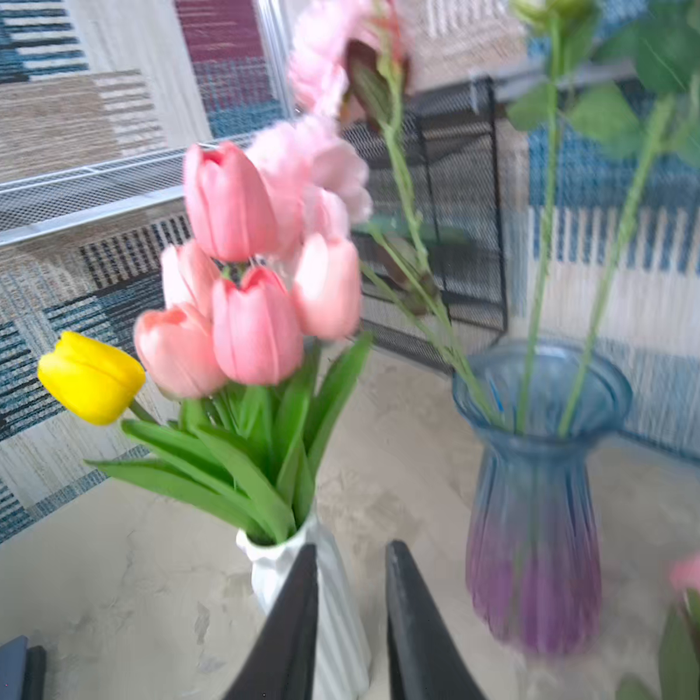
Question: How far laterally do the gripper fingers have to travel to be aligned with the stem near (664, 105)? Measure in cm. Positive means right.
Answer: 18.1

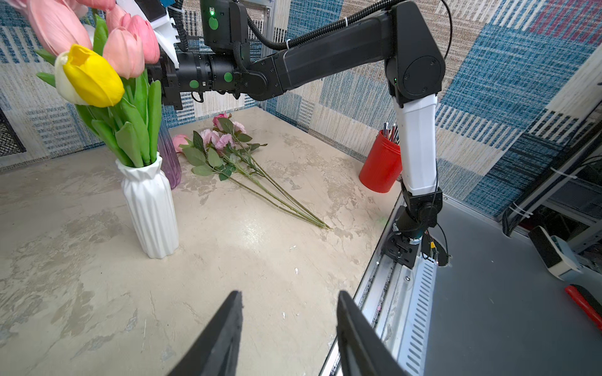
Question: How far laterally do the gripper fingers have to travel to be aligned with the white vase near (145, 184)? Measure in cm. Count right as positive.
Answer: -19.8

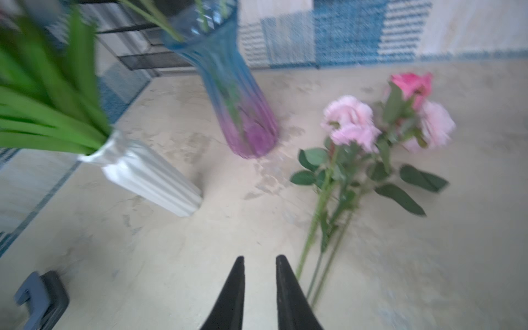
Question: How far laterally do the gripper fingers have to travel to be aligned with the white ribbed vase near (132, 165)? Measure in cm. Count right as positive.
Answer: -16.7

